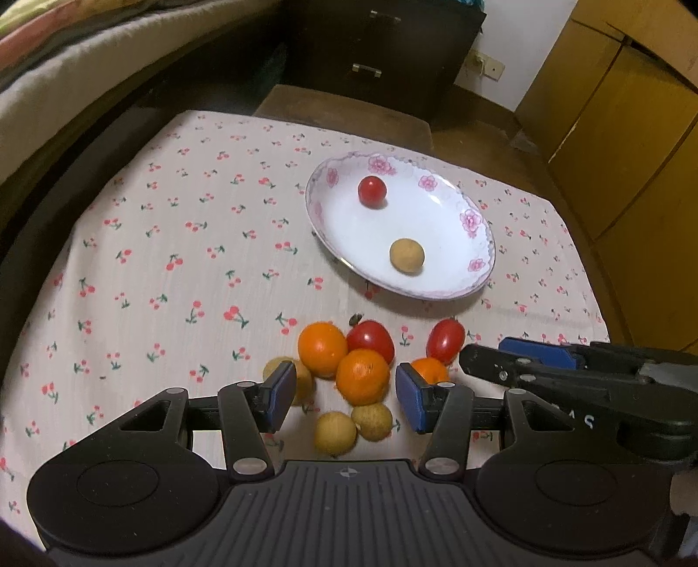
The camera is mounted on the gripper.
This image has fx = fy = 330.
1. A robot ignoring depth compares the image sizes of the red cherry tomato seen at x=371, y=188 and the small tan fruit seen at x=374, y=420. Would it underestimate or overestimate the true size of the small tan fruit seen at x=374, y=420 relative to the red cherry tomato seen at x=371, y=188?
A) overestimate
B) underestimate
A
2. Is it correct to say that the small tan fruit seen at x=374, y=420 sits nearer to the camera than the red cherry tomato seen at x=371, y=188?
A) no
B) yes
B
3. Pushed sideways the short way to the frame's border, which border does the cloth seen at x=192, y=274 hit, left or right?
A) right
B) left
B
